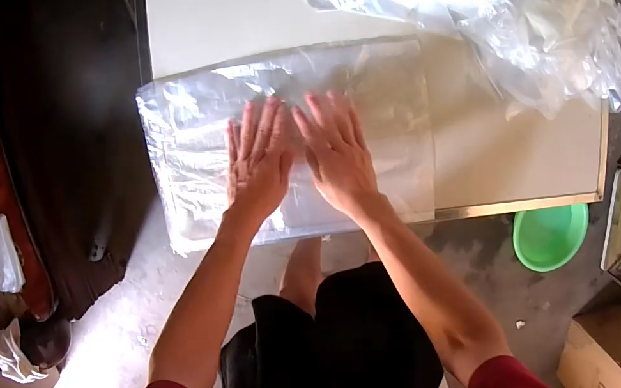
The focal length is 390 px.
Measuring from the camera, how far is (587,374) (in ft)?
3.764

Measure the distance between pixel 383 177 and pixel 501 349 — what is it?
342mm

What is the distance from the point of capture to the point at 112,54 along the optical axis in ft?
3.712

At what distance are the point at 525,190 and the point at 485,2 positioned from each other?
1.096 ft

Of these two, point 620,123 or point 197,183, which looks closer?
point 197,183

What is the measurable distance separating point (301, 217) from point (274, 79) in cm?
22.1

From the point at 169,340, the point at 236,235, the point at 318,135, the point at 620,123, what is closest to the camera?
the point at 169,340

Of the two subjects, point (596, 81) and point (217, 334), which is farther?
point (596, 81)

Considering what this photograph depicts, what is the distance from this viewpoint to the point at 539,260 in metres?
1.138

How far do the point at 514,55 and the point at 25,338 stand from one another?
1298 mm

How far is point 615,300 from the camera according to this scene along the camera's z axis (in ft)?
3.913

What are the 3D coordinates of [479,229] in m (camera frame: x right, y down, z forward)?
(0.557, 0.108, 1.208)

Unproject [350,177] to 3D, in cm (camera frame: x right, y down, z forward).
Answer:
(5.4, -2.2, 53.0)

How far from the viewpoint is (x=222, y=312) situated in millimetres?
427

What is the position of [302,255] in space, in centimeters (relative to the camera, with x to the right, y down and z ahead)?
(-2.1, 16.0, 101.6)

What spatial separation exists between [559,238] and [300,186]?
106.1cm

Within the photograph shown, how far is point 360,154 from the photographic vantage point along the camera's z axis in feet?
1.786

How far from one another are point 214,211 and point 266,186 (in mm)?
121

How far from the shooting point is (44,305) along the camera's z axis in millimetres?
870

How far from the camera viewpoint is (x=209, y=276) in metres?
0.449

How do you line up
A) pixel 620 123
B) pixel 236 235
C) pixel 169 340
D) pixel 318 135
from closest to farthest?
pixel 169 340 < pixel 236 235 < pixel 318 135 < pixel 620 123

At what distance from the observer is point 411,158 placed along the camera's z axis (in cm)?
60.7
